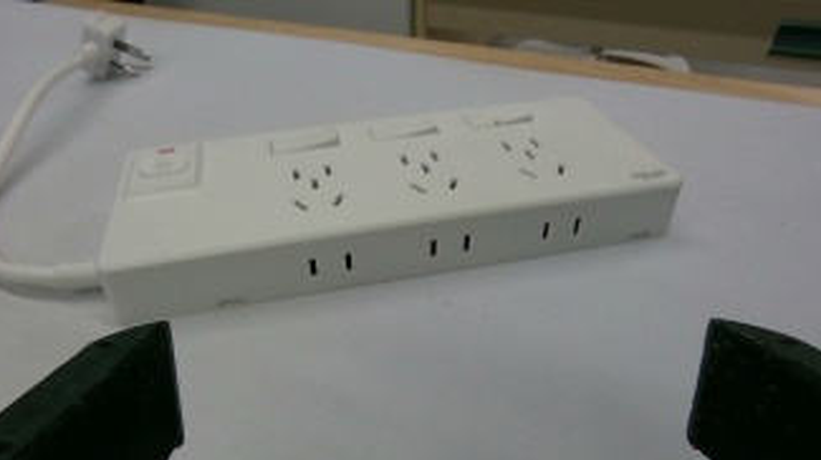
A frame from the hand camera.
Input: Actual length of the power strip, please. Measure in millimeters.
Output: 211 mm.
